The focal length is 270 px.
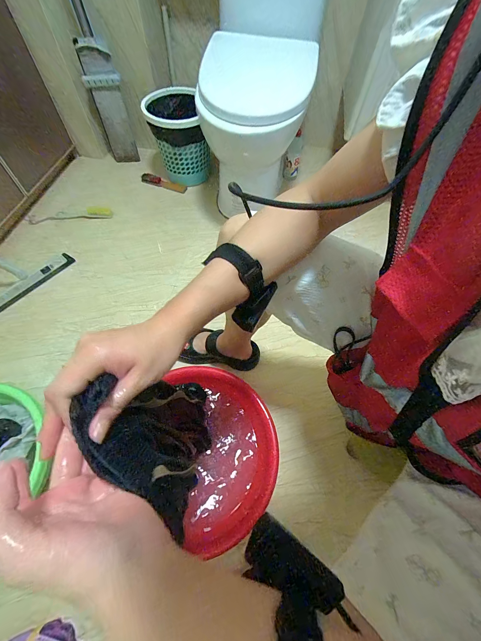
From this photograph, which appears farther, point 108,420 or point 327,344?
point 327,344

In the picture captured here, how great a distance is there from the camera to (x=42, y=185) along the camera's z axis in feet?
3.457

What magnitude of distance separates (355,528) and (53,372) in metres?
0.862

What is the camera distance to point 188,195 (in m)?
1.132

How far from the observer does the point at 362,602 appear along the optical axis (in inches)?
8.85

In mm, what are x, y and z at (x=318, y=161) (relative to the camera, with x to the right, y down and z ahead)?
(362, -739, 1239)

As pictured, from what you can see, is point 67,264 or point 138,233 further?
point 138,233

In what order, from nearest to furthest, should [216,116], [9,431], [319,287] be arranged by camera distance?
[319,287] → [9,431] → [216,116]

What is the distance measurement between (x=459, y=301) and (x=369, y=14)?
1309 mm

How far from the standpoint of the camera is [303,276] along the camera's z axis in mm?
367

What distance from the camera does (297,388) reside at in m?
0.776

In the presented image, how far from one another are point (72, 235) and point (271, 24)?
102.7 cm

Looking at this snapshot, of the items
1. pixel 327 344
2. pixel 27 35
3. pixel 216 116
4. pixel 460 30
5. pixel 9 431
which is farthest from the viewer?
pixel 27 35

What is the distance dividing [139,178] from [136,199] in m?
0.125

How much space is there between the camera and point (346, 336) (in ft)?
1.398

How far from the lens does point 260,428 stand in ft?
2.191

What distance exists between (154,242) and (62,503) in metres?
0.968

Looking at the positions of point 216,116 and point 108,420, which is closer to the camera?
point 108,420

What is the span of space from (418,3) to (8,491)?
404mm

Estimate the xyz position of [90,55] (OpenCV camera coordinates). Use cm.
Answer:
(-52.1, -92.3, 92.9)

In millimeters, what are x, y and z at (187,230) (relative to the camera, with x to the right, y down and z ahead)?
(-209, -353, 1052)

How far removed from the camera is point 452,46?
6.78 inches

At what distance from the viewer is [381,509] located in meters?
0.326
